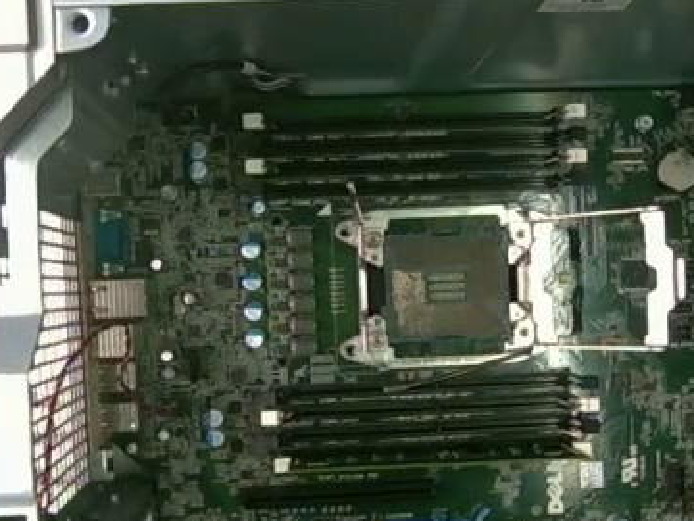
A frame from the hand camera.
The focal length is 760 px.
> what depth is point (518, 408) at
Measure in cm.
From the lens, point (518, 408) is about 36.1 cm away.
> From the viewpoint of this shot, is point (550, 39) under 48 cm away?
Yes.
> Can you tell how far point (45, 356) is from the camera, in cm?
Along the camera's viewing axis, point (45, 356) is 26.5 cm out.
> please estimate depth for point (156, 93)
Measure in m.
The z-distance from the camera to point (156, 93) is 0.315 m.
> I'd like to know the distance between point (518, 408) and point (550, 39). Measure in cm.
The actual distance between point (518, 408) and point (550, 39) is close to 16.8 cm.
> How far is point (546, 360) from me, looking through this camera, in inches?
The camera is separated from point (546, 360) by 14.3 in.
